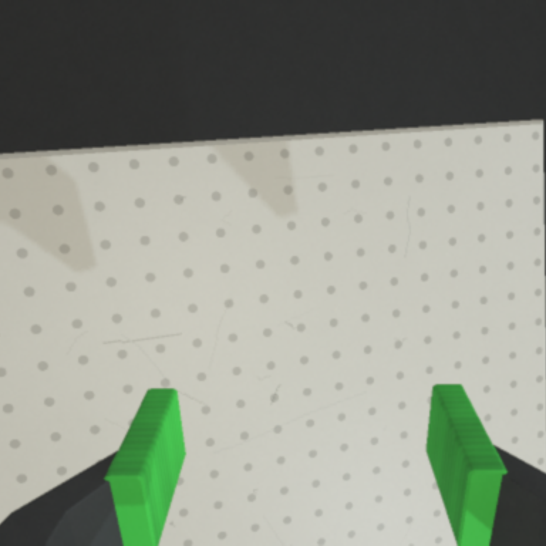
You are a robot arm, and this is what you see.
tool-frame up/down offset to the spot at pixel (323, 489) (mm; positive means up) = -75
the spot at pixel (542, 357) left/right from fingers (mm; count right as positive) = 109
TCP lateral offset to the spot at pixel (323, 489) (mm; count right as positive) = 8
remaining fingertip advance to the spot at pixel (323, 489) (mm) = 47
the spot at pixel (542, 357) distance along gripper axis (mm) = 81
